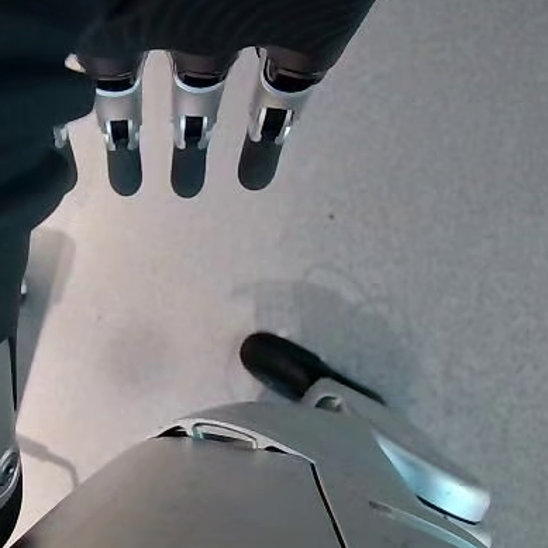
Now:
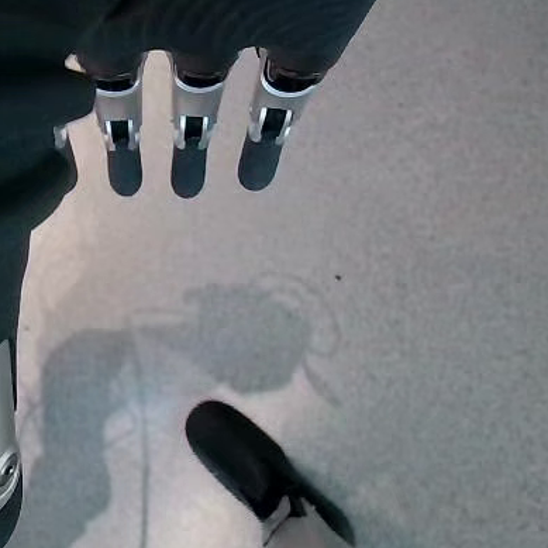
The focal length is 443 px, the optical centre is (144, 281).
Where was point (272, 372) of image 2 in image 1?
[297, 301]
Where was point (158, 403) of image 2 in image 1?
[214, 347]
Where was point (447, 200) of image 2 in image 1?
[405, 133]
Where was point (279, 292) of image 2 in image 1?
[288, 238]
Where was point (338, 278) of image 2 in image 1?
[332, 215]
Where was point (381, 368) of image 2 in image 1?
[381, 276]
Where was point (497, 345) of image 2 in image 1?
[469, 236]
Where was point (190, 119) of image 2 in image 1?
on the gripper
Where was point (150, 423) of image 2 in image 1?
[211, 364]
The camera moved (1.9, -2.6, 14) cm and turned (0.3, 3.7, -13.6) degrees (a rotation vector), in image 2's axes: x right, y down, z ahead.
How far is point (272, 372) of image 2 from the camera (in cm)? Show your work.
Same point in image 1: (297, 301)
Lens distortion: small
Corrected for the turn = (297, 301) rotated by (-0.3, -3.7, 13.6) degrees = (257, 334)
Disparity in y = 334 - 372 = -38 px
Pixels from centre = 334 - 281 = 53 px
Depth = (focal length · move down - pixels from centre · move ahead) / disparity = (443 · (-2.6) - 53 · 14) / (-38) = (-1151.8 - 742) / (-38) = -1893.8 / (-38) = 49.8 cm
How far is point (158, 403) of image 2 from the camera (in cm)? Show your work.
Same point in image 1: (214, 347)
Lens distortion: small
Corrected for the turn = (214, 347) rotated by (-0.3, -3.7, 13.6) degrees = (168, 360)
Disparity in y = 360 - 403 = -43 px
Pixels from centre = 360 - 281 = 79 px
Depth = (focal length · move down - pixels from centre · move ahead) / disparity = (443 · (-2.6) - 79 · 14) / (-43) = (-1151.8 - 1106) / (-43) = -2257.8 / (-43) = 52.5 cm
